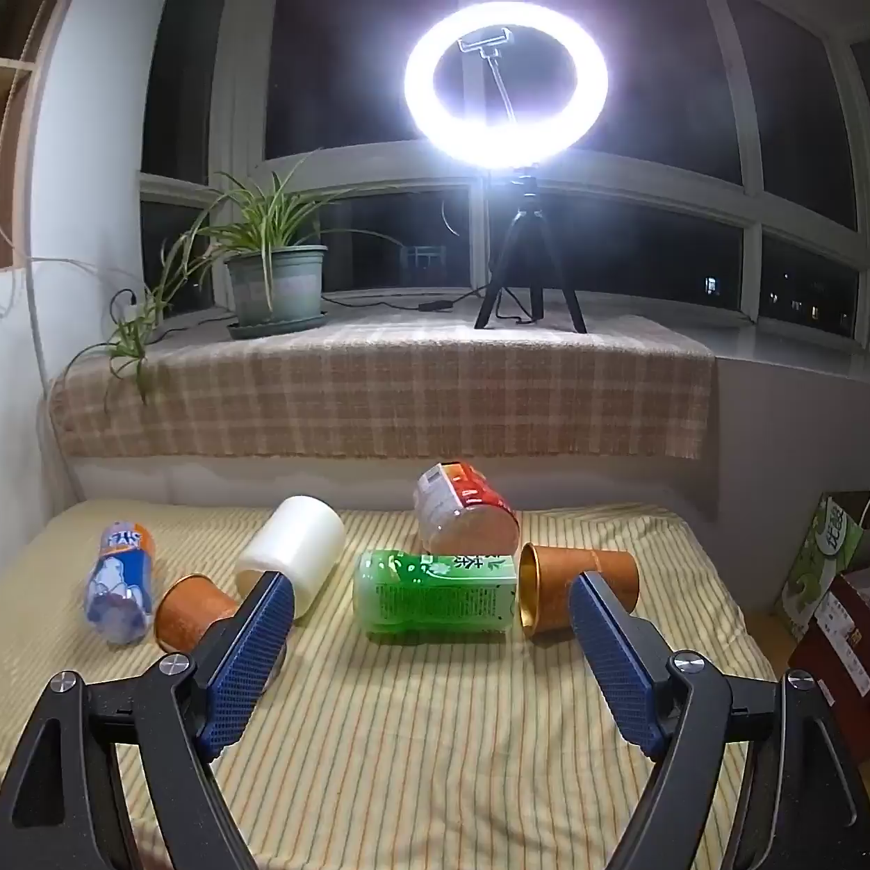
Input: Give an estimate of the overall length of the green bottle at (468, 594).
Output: 11.2 centimeters.
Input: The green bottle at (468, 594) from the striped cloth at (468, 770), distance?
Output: 12.2 centimeters.
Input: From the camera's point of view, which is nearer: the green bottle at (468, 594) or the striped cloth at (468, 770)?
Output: The striped cloth.
